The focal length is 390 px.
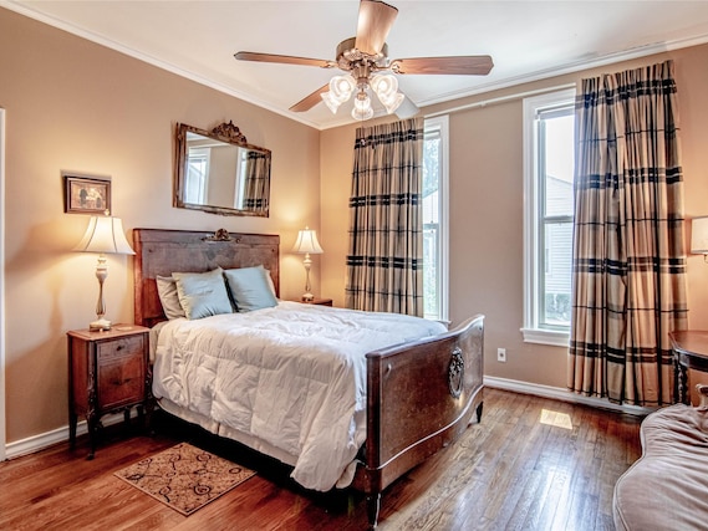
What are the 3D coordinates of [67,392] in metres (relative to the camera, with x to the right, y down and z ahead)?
(-2.00, 0.89, 2.77)

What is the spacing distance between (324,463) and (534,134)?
3.20m

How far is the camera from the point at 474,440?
270 centimetres

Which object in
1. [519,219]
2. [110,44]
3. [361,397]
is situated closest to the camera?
[361,397]

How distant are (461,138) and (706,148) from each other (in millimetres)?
1871

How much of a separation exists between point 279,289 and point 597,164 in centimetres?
321

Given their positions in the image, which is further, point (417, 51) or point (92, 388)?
point (417, 51)

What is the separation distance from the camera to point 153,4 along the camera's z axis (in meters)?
2.57

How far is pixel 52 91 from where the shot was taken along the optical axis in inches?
106

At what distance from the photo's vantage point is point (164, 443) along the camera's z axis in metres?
2.69

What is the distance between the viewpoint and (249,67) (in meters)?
3.43

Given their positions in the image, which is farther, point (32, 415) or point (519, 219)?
point (519, 219)

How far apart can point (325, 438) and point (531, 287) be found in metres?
2.49

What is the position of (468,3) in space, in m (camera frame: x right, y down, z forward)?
(0.73, -1.67, 2.50)

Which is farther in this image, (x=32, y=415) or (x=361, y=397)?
(x=32, y=415)

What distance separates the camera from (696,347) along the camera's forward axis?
2288 mm

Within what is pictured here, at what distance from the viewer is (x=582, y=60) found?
3.21 m

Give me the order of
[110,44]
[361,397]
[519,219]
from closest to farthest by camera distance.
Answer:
[361,397] → [110,44] → [519,219]

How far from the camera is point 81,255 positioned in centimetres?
283

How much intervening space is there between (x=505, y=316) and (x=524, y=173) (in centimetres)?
132

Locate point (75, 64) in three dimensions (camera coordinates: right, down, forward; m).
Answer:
(-1.96, -1.42, 2.79)

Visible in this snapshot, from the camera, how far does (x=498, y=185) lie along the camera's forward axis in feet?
12.0

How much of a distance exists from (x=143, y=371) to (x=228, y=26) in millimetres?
2503
